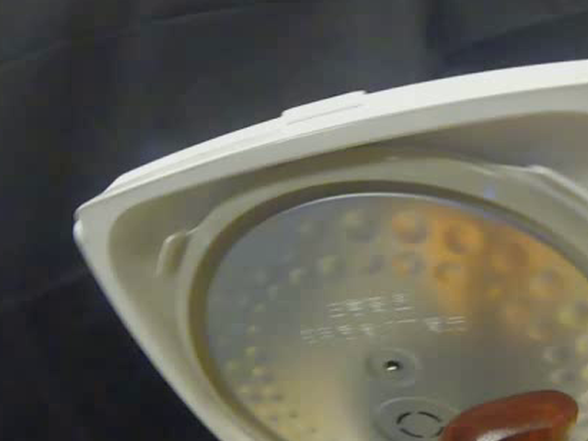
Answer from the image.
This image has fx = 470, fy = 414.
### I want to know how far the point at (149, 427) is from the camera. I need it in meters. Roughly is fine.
0.90

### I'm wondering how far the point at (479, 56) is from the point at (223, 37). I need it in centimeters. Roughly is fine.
51

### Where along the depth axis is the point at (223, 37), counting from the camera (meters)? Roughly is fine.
0.87

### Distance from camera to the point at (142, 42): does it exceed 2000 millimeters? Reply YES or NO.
NO

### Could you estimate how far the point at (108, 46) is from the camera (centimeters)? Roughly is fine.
82

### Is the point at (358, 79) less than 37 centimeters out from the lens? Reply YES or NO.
NO

